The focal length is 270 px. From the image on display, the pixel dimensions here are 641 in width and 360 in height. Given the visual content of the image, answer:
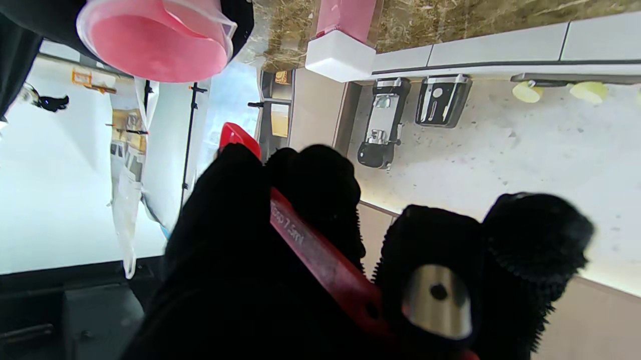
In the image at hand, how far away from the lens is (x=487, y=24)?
1.354 ft

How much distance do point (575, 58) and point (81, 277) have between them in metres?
3.894

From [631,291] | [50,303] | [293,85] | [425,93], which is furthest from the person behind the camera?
[50,303]

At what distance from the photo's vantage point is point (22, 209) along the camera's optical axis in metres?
2.207

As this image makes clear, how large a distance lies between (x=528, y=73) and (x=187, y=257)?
0.599 metres

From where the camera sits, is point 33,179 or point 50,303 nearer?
point 33,179

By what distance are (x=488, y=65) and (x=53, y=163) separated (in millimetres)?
3016

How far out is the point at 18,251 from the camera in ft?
7.614

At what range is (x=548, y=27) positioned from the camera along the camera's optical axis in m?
0.433

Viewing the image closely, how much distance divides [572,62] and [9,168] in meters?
3.235

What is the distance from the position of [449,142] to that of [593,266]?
295mm

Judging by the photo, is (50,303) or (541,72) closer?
(541,72)

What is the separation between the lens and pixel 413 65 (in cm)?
61.2

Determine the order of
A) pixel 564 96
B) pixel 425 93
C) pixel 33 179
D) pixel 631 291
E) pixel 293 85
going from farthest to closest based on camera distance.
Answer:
pixel 33 179 > pixel 293 85 > pixel 425 93 > pixel 564 96 > pixel 631 291

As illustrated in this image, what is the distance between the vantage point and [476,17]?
15.75 inches

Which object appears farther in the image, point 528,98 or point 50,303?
point 50,303

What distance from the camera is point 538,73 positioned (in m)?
0.463

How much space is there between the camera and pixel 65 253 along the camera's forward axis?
2.547 metres

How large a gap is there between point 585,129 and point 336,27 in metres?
0.425

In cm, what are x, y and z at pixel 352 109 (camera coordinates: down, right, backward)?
(-21.0, 7.9, -76.6)

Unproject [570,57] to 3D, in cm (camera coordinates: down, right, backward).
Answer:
(-20.2, 39.4, -43.0)

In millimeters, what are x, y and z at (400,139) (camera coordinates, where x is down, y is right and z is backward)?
(-104, 176, -634)

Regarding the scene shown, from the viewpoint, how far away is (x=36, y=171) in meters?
2.145
